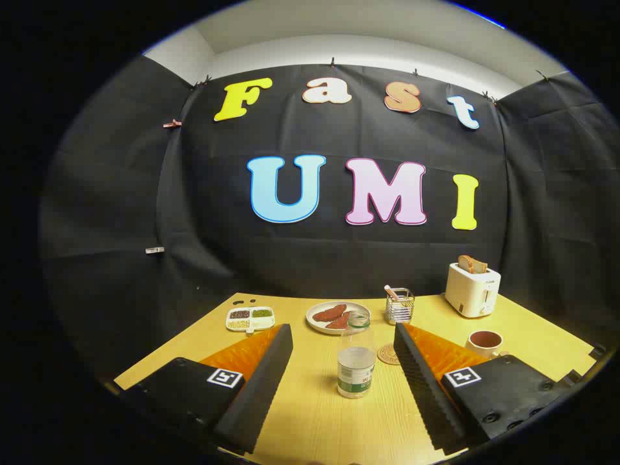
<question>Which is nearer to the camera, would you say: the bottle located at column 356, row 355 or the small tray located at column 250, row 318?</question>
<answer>The bottle is nearer the lens.</answer>
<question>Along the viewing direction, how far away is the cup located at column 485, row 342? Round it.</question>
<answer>Its depth is about 27 cm.</answer>
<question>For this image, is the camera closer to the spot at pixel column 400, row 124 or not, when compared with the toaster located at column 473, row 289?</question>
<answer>no</answer>
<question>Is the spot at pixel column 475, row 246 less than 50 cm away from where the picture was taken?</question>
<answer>no</answer>
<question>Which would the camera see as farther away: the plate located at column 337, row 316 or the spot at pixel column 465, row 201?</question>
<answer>The spot at pixel column 465, row 201, it's more distant.</answer>
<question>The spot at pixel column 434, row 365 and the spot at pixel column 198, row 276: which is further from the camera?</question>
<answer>The spot at pixel column 198, row 276 lies farther out.</answer>
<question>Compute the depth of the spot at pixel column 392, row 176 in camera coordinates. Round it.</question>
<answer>The spot at pixel column 392, row 176 sits about 82 cm away.</answer>
